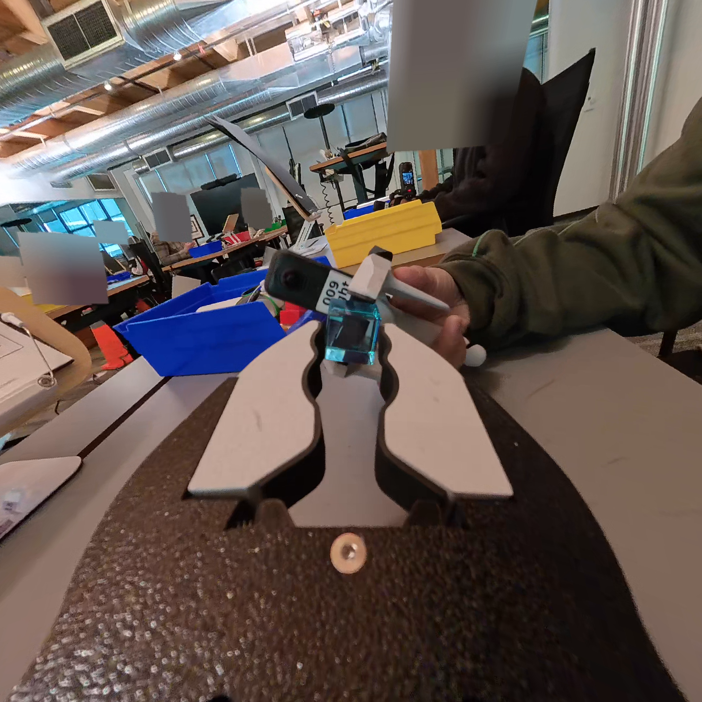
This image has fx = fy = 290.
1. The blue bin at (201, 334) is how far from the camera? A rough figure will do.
0.40 m
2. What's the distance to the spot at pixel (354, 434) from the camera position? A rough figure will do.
0.26 m
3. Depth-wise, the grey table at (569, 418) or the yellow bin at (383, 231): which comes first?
the grey table
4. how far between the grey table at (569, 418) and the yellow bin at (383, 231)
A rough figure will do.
0.65 m
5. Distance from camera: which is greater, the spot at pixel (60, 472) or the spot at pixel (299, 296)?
the spot at pixel (60, 472)
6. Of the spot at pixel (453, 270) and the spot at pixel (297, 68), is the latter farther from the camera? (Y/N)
Y
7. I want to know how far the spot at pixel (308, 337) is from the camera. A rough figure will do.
0.11 m
